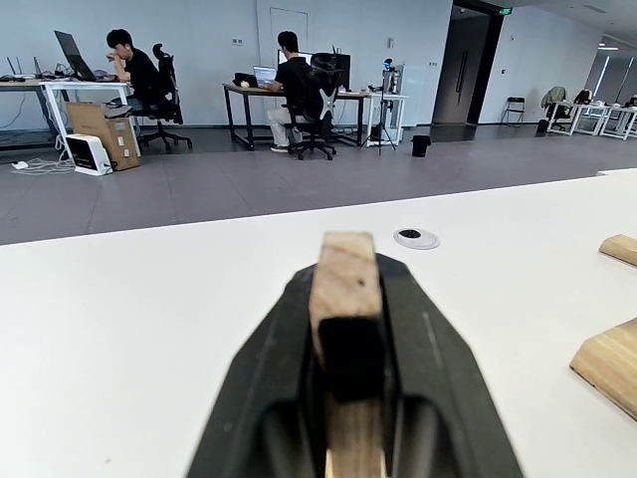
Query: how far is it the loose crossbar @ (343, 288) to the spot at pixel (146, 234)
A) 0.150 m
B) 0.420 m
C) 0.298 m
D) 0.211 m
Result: B
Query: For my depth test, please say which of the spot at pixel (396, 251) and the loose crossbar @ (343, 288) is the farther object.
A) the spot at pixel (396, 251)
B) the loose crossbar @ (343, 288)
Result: A
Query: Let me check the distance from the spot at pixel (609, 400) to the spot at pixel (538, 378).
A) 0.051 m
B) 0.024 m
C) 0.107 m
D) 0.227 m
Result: A
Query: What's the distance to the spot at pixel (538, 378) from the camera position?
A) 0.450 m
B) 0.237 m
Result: B
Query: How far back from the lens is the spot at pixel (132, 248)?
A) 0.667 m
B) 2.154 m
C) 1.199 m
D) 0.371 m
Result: D
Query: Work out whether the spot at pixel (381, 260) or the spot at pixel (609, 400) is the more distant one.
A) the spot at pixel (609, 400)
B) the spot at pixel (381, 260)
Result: A
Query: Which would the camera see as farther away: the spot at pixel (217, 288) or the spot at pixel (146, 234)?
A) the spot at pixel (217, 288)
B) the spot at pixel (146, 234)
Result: B
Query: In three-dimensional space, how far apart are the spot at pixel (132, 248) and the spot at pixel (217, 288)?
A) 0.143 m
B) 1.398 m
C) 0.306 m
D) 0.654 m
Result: A
